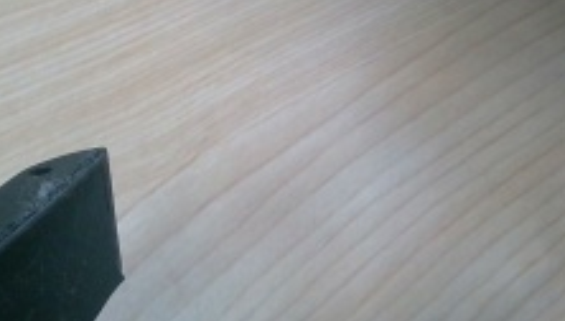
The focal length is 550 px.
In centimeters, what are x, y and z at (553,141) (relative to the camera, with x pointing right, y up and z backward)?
(7.7, 0.5, -15.2)

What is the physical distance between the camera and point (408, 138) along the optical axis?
0.155 metres

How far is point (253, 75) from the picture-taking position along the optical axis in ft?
0.559

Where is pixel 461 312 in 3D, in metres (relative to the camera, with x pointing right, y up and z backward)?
(0.043, -0.037, -0.131)

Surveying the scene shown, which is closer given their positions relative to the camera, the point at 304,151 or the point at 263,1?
the point at 304,151

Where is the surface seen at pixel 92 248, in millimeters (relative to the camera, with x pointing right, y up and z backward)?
(-28, -13, -85)

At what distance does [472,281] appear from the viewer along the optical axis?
134 millimetres

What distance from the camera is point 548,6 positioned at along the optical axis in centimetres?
17.7

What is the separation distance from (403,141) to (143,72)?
82 mm

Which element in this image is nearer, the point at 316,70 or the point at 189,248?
the point at 189,248

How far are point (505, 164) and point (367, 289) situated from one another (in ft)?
0.174

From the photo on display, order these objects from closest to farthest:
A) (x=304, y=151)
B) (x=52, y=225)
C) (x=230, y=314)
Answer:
1. (x=52, y=225)
2. (x=230, y=314)
3. (x=304, y=151)

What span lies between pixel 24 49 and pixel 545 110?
0.163m

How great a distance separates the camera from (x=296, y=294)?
13.6 cm

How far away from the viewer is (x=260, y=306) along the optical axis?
0.444 feet

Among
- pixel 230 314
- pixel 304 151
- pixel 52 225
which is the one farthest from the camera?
pixel 304 151

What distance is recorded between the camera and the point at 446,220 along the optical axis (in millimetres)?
142

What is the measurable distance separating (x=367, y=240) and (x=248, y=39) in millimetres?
77

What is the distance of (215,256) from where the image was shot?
0.142 m

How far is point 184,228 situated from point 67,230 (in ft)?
0.225

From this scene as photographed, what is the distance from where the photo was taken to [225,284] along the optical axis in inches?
5.45

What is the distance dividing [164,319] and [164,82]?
2.82 inches

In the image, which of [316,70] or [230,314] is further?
[316,70]
